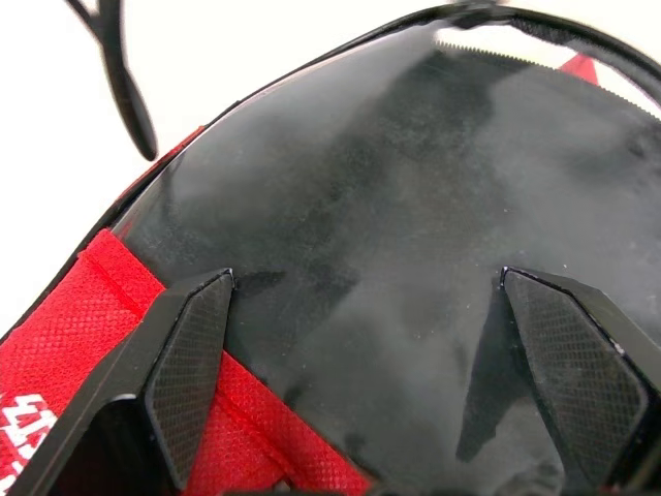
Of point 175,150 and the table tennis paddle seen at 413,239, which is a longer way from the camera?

point 175,150

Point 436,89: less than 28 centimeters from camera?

yes

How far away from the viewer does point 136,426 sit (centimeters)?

about 6.2 centimeters

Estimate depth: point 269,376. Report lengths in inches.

about 3.8 inches

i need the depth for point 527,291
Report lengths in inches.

about 3.7 inches

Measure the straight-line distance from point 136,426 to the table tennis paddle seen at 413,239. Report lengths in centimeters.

about 8.1 centimeters

